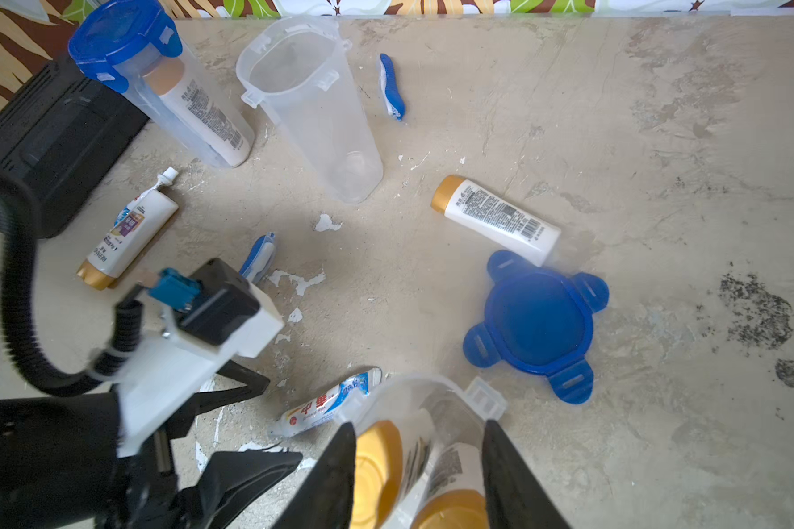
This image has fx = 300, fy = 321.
Where do I need to move, side to side and up and down, to be pointing at the toothbrush at 395,105? A rough figure will do. Answer in a sentence.
Answer: The sideways and vertical offset from the gripper's axis to the toothbrush at 395,105 is 0.03 metres to the left and 0.09 metres up.
By how much should the gripper move forward to bring its tips level with the toothbrush at 395,105? A rough figure will do. Answer in a sentence.
Answer: The remaining forward travel before the fingers are even with the toothbrush at 395,105 is 0.34 metres.
To line the tool tip up with the bottle at 377,458, do you move up or down in the image? Answer in a sentence.
Answer: As shown by the wrist cam, the gripper reaches the bottle at 377,458 in aim by moving down.
Measure the sideways offset of the toothpaste tube at 308,415 from the jaws. A rough figure will do. Answer in a sentence.
Answer: To line the gripper up with the toothpaste tube at 308,415, it needs to move 0.09 metres to the left.
How far must I push the gripper forward so the fingertips line up with the toothpaste tube at 308,415? A rough figure will do. Answer in a sentence.
Answer: The gripper's remaining advance to be level with the toothpaste tube at 308,415 is 0.11 metres.
Left or right: where is the bottle at 377,458 relative to the jaws? Answer in a sentence.
Answer: To reach the bottle at 377,458, the hand has to go left.
